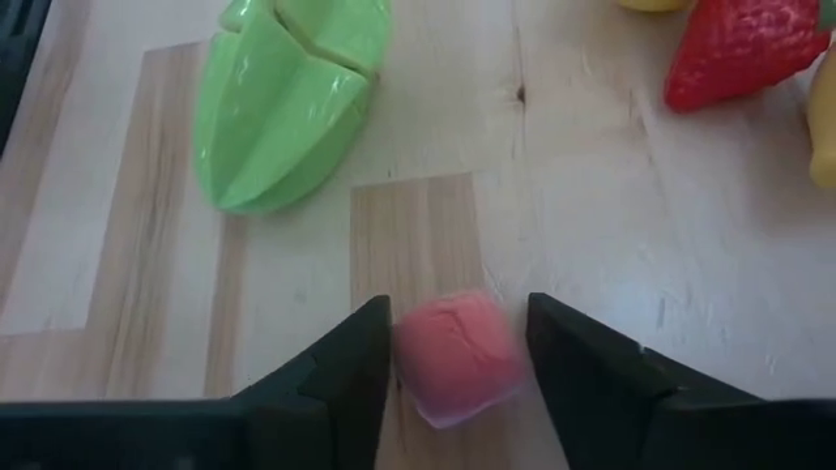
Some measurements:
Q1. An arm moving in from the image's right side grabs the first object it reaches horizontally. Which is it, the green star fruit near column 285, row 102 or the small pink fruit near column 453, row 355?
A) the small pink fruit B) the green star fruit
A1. A

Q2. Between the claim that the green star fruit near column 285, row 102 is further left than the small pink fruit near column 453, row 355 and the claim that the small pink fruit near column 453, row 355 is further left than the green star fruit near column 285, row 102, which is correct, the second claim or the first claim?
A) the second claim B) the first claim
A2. B

